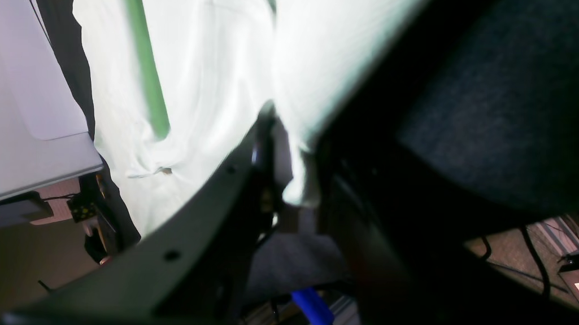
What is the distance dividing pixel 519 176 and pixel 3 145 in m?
0.89

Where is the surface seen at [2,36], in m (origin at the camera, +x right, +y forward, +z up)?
(-0.693, 0.747, 0.305)

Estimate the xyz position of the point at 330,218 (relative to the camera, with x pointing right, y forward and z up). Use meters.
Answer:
(0.012, 0.095, -0.017)

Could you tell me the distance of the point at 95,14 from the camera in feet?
0.97

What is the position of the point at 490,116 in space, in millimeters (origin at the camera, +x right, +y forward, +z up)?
(49, 72, 11)

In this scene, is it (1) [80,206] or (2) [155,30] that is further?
(1) [80,206]

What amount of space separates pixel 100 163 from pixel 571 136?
0.82m

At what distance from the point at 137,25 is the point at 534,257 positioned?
3.163 ft

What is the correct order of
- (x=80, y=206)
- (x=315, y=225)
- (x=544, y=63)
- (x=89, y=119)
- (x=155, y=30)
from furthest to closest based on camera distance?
(x=80, y=206), (x=89, y=119), (x=155, y=30), (x=315, y=225), (x=544, y=63)

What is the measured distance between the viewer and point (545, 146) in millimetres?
67

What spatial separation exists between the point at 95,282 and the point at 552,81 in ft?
0.31

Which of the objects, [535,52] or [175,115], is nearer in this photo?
[535,52]

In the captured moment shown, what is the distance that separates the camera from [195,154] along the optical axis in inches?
8.45

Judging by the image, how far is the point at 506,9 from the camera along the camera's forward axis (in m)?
0.06

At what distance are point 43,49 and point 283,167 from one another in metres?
0.95

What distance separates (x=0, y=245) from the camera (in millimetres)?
3707

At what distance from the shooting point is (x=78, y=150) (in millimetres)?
712

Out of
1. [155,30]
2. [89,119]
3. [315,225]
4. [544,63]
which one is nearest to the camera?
[544,63]

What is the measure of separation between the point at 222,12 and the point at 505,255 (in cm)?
97.5

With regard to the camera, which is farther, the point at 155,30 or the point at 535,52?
the point at 155,30

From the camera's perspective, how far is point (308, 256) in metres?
0.17

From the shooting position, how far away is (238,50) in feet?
0.42

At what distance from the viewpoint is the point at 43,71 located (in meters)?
0.75
